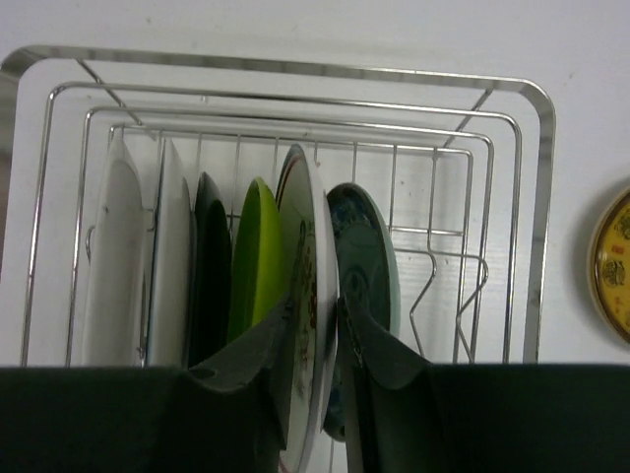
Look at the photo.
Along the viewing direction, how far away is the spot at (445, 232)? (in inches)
12.2 inches
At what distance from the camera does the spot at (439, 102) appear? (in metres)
0.313 metres
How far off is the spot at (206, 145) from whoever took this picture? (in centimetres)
31.3 centimetres
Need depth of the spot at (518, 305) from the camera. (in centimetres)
31.1 centimetres
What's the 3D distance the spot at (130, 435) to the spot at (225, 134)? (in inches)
11.7 inches
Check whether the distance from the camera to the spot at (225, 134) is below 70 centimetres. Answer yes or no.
Yes
